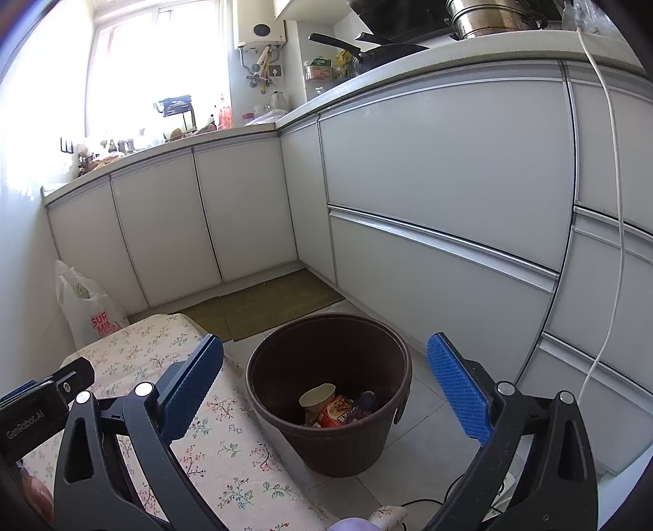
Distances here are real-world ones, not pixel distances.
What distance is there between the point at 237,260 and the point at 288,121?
673 millimetres

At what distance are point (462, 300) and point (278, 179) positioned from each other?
958 millimetres

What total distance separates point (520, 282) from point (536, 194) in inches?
5.87

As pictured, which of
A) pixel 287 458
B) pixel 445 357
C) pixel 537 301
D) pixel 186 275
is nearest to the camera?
pixel 445 357

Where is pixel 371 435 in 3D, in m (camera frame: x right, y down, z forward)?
(0.062, 0.238, 0.294)

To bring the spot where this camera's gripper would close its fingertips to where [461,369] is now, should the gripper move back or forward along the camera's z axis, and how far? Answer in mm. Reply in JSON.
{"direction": "back", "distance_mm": 53}

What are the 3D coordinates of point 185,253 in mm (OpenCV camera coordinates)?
(-638, -59, 1008)

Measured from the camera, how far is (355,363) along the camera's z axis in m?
0.50

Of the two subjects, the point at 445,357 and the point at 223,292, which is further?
the point at 223,292

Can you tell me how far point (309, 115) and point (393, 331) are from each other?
75.0cm

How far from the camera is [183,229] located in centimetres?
96.9

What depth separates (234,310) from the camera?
105.9 cm

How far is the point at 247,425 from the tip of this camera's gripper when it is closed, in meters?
0.28

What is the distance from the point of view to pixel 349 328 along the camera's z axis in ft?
1.55

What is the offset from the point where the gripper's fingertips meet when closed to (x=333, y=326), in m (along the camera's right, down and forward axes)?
(0.011, 0.080, 0.353)

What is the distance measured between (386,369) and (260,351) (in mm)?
233

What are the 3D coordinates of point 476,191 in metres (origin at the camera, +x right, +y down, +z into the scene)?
(0.259, -0.130, 0.367)

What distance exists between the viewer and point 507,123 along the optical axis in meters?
0.27

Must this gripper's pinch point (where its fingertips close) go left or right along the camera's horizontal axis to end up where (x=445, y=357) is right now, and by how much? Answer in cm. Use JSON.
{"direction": "right", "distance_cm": 4.6}

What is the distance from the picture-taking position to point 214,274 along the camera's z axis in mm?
1112

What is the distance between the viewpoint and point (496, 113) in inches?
10.81

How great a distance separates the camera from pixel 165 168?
0.84 meters

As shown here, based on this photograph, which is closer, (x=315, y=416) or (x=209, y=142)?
(x=315, y=416)

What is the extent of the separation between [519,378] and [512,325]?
12.4 centimetres

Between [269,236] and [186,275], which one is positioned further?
[269,236]

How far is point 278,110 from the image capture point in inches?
48.89

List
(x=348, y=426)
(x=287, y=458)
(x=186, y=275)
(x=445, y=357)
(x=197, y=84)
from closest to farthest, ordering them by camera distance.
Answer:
(x=445, y=357) < (x=348, y=426) < (x=287, y=458) < (x=186, y=275) < (x=197, y=84)
